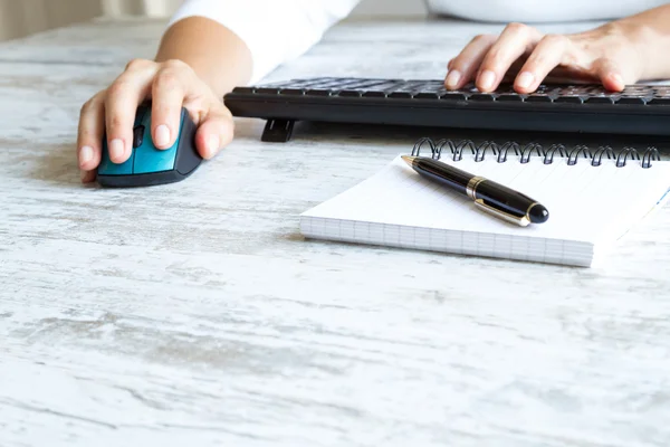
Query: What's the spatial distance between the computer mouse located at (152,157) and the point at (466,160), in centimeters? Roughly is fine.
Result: 21 centimeters
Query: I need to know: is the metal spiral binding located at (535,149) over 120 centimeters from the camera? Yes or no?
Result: No
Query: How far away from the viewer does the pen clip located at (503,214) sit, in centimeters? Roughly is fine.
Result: 70 centimeters or so.
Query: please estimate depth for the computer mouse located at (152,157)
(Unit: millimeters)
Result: About 837 millimeters from the camera.
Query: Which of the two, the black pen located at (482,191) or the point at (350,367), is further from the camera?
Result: The more distant is the black pen located at (482,191).
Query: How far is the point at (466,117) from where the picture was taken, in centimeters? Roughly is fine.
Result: Around 86 centimeters.
